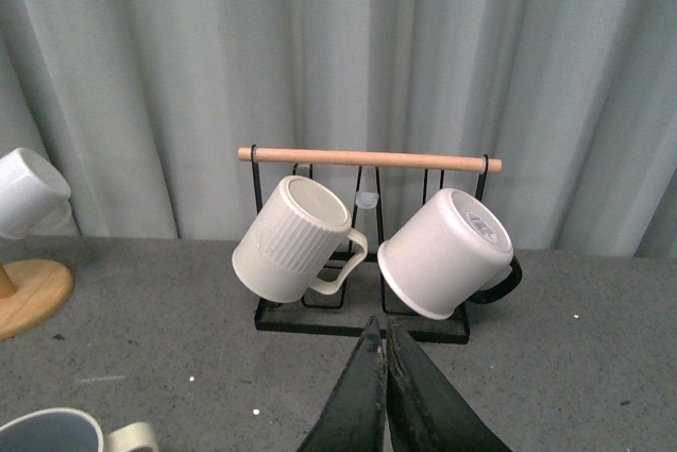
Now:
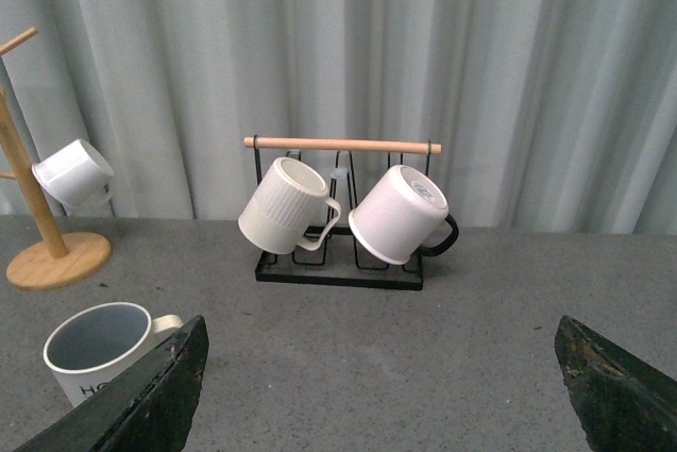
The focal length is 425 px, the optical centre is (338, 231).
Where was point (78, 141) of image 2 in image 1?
[17, 153]
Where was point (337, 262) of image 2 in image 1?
[357, 301]
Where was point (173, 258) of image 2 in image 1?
[151, 296]
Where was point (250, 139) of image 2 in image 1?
[246, 151]
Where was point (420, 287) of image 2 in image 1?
[465, 340]
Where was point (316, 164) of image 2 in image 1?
[331, 179]
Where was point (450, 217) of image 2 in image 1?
[514, 260]
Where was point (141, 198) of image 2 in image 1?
[112, 214]
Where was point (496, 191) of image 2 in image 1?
[548, 208]
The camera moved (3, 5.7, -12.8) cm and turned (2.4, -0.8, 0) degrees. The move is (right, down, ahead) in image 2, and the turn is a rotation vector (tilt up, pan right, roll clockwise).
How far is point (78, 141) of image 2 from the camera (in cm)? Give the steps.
In image 1: (17, 153)
Lens distortion: small
Without the rotation = (17, 153) rotated by (-2.4, 0.8, 0) degrees = (28, 172)
Parallax in x = 28 − 78 = -50 px
Pixels from centre = 28 − 338 = -310 px
Depth = (focal length × move right − pixels from centre × move ahead) / parallax = (425 × 3 − (-310) × (-12.8)) / (-50) = (1275 − 3968) / (-50) = -2693 / (-50) = 53.9 cm
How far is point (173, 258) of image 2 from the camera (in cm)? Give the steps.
In image 1: (151, 296)
Lens distortion: small
Without the rotation = (151, 296) rotated by (-2.4, 0.8, 0) degrees = (157, 314)
Parallax in y = 314 − 258 = 56 px
Pixels from centre = 314 − 231 = 83 px
Depth = (focal length × move down − pixels from centre × move ahead) / parallax = (425 × 5.7 − 83 × (-12.8)) / 56 = (2422.5 − (-1062.4)) / 56 = 3484.9 / 56 = 62.2 cm
